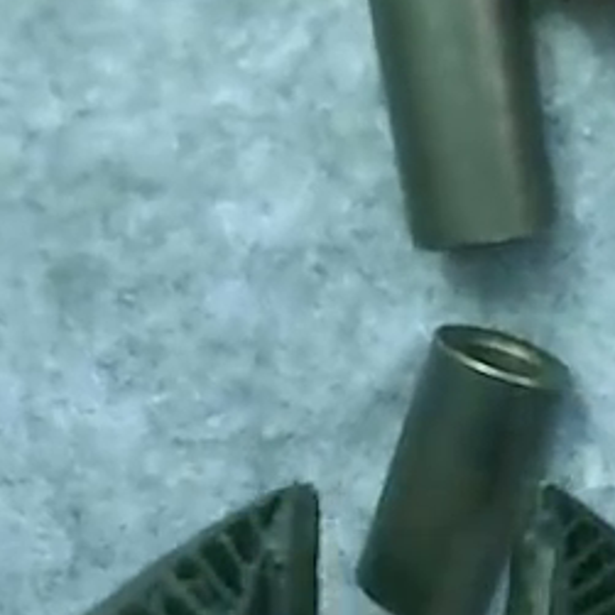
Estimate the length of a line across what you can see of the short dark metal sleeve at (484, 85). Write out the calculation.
Real span ≈ 1.7 cm
Opposite edges: (389, 103), (538, 75)
Span in pixels = sqrt((538 - 389)^2 + (103 - 75)^2) = 152 px
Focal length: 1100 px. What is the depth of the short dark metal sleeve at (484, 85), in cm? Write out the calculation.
Distance from the camera = focal length * real span / span in pixels = 1100 * 1.7 / 152 = 12.3 cm
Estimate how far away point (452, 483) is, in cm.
12.8
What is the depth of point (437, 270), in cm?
13.7
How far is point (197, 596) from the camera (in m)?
0.106
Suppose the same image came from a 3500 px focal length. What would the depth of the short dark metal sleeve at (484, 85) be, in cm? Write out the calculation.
Distance from the camera = focal length * real span / span in pixels = 3500 * 1.7 / 152 = 39.1 cm
